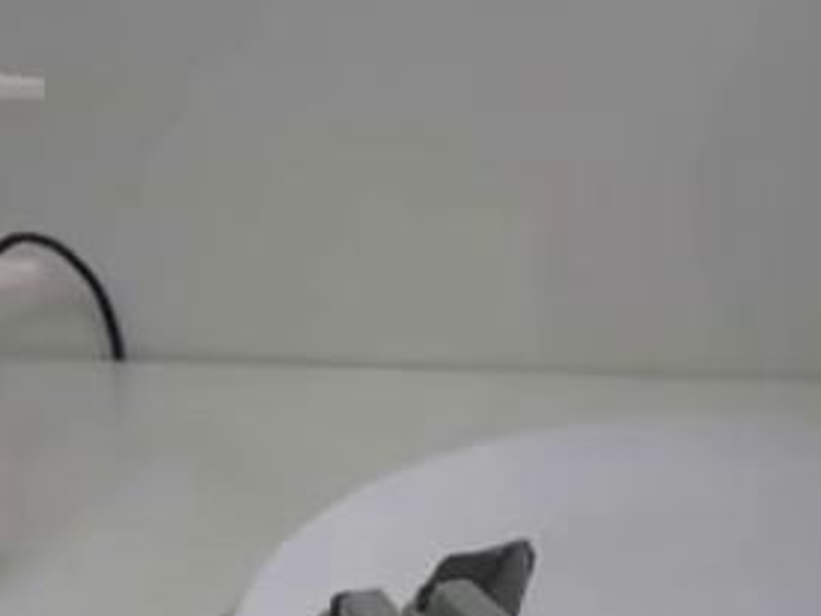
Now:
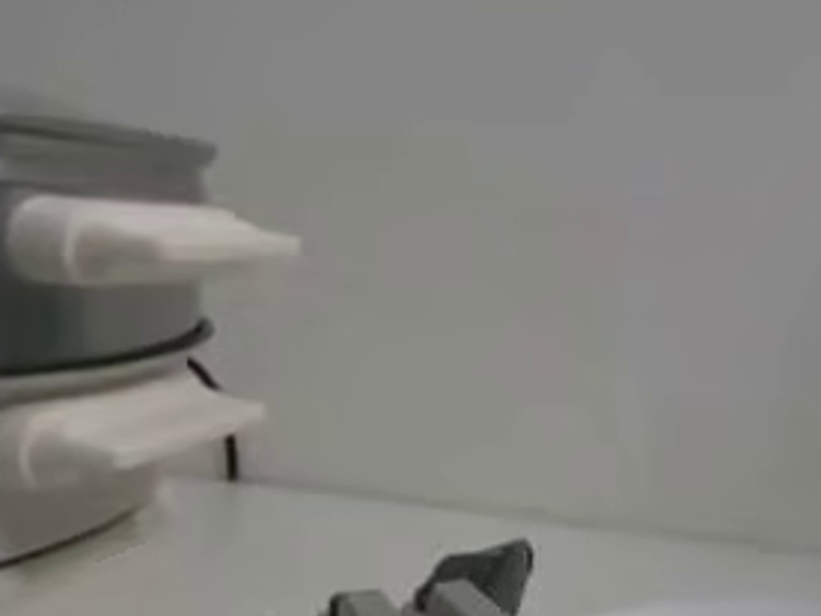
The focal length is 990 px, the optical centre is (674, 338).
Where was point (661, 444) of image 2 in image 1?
[549, 284]
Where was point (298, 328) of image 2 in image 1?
[162, 198]
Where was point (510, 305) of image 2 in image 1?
[376, 154]
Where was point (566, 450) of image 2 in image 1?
[454, 299]
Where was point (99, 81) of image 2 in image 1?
out of view
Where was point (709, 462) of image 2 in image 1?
[599, 298]
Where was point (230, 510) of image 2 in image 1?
[112, 391]
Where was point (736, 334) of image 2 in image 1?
[612, 164]
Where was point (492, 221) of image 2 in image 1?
[345, 66]
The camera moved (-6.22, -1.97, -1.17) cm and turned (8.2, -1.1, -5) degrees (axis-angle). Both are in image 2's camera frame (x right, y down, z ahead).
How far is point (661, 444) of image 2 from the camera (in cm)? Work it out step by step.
Same point in image 1: (549, 284)
Lens distortion: small
With the camera's turn undone = (549, 284) rotated by (-8.2, 1.1, 5) degrees = (567, 416)
Parallax in x = 567 - 661 = -94 px
Pixels from centre = 567 - 674 = -107 px
Depth = (focal length * move right - pixels from centre * move ahead) / parallax = (990 * (-6.22) - (-107) * (-1.17)) / (-94) = (-6157.8 - 125.19) / (-94) = -6282.99 / (-94) = 66.8 cm
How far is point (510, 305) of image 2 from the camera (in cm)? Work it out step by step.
Same point in image 1: (376, 154)
Lens distortion: small
With the camera's turn undone = (376, 154) rotated by (-8.2, 1.1, 5) degrees = (412, 274)
Parallax in x = 412 - 510 = -98 px
Pixels from centre = 412 - 674 = -262 px
Depth = (focal length * move right - pixels from centre * move ahead) / parallax = (990 * (-6.22) - (-262) * (-1.17)) / (-98) = (-6157.8 - 306.54) / (-98) = -6464.34 / (-98) = 66.0 cm
